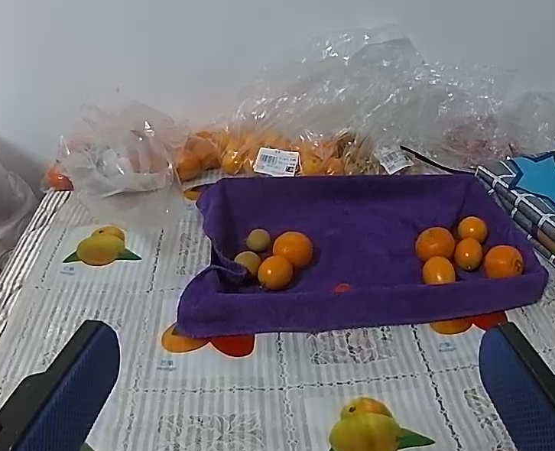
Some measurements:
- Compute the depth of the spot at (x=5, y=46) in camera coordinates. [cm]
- Its depth is about 60.4 centimeters.
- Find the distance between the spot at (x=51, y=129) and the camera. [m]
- I'd estimate 0.689 meters.
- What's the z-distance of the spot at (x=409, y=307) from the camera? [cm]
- 41.0 centimeters.
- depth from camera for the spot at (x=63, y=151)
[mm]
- Depth: 548 millimeters.
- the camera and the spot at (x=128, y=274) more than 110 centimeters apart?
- No.
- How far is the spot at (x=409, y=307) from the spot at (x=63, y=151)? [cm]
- It comes to 44.6 centimeters.
